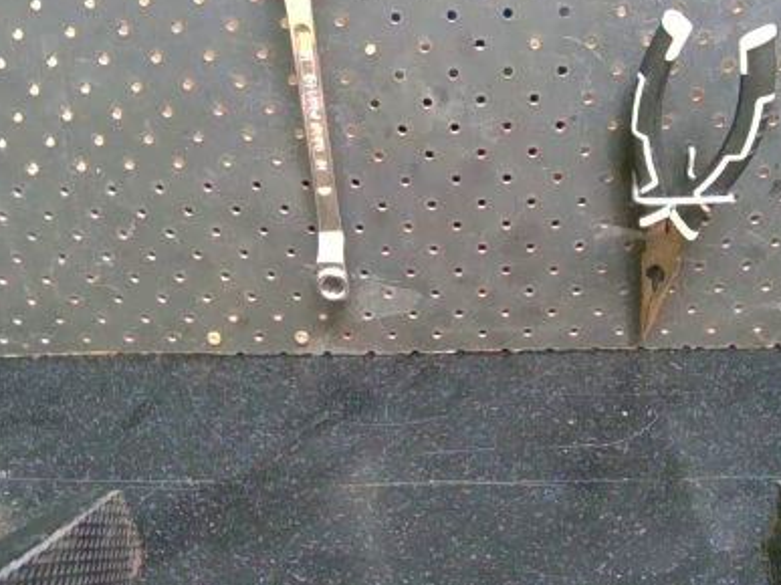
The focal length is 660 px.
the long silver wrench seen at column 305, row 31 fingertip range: 248 mm
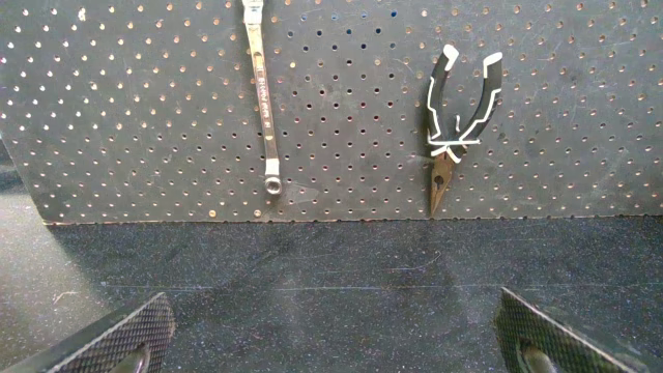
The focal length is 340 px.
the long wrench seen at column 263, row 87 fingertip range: 247 mm
